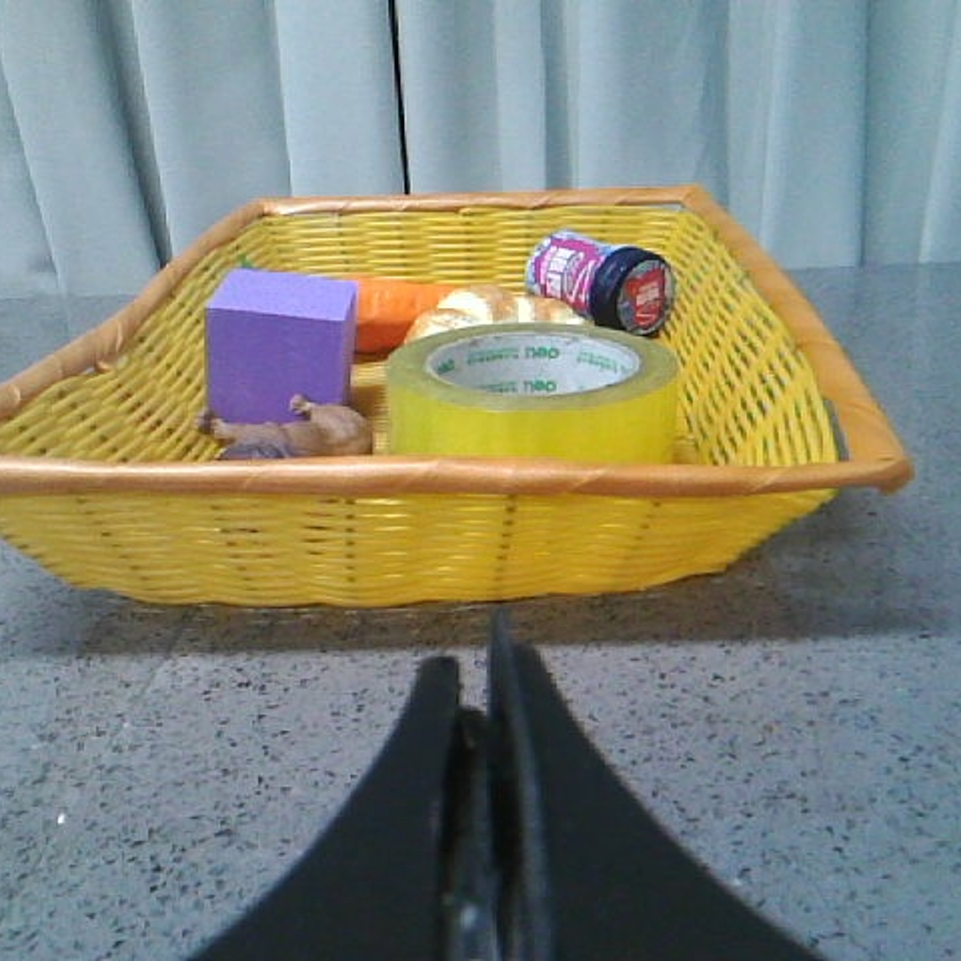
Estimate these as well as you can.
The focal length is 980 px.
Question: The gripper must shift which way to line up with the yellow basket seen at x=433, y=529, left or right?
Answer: left

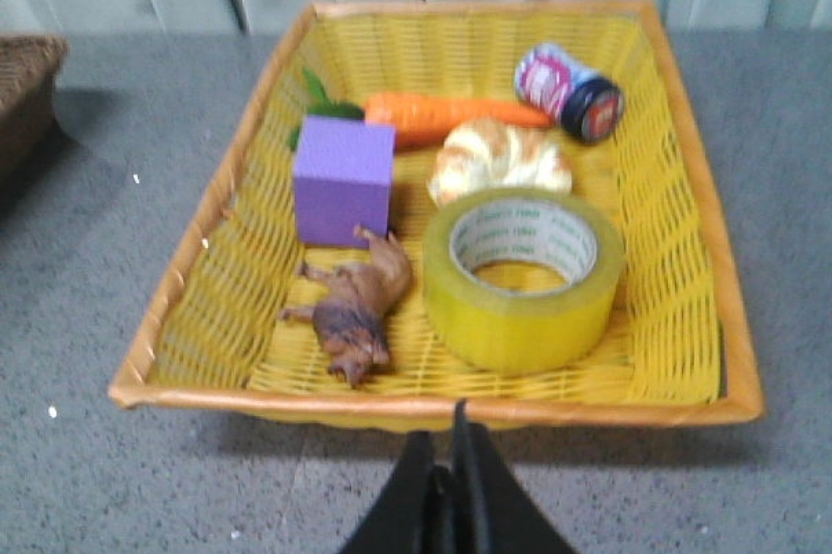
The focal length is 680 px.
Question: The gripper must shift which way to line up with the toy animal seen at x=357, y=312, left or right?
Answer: left

